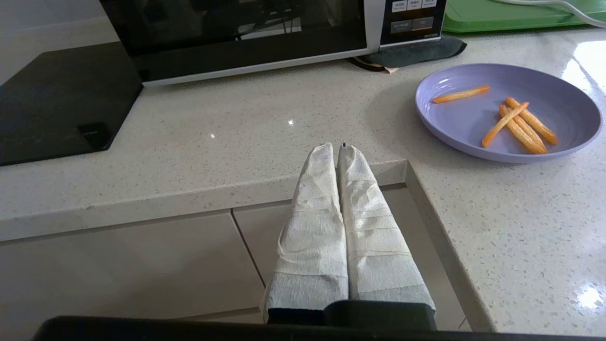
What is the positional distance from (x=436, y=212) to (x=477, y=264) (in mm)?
60

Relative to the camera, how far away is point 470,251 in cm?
26.2

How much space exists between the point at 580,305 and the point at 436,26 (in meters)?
0.411

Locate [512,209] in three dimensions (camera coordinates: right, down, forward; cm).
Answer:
(19.6, 3.6, 28.7)

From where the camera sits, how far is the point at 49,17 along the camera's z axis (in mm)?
729

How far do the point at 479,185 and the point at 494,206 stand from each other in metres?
0.028

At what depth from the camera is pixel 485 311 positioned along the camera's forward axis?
0.225m

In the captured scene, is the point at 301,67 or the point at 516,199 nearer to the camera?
the point at 516,199

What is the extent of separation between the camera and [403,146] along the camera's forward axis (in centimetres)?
36.6

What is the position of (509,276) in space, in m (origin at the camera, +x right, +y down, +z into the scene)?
(0.164, 0.084, 0.242)

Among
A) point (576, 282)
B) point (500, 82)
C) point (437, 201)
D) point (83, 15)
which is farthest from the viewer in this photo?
point (83, 15)

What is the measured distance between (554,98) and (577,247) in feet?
0.708

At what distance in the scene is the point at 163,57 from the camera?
1.514 ft

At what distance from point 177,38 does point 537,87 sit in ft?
1.642

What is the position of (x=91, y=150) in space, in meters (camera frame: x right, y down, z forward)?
(-0.301, -0.030, 0.428)

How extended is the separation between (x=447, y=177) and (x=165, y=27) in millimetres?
425

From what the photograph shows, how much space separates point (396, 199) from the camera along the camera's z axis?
0.356 metres

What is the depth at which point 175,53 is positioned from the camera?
46.0cm

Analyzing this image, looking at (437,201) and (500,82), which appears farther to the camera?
(500,82)

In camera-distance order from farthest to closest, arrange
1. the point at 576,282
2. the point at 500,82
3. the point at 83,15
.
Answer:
the point at 83,15, the point at 500,82, the point at 576,282

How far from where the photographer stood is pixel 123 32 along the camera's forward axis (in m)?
0.434

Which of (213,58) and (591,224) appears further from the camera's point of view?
(213,58)

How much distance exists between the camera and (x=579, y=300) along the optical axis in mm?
223
